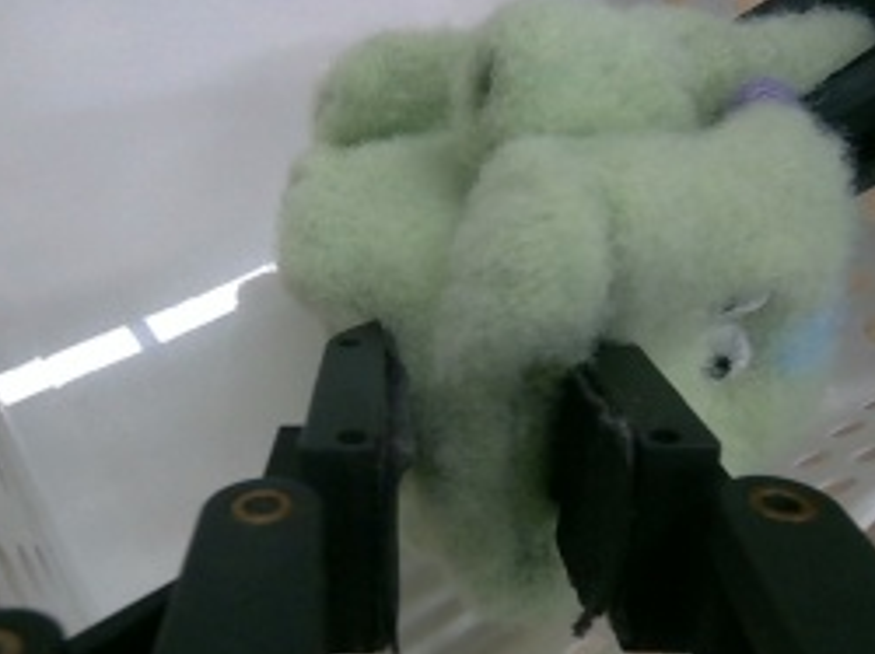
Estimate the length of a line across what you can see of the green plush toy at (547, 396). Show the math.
Physical size ≈ 7.9 cm
Endpoints: (523, 616), (592, 5)
Apparent size = sqrt((592 - 523)^2 + (616 - 5)^2) = 615 px
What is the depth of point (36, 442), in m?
0.141
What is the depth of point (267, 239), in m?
0.169
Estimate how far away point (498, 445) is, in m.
0.088
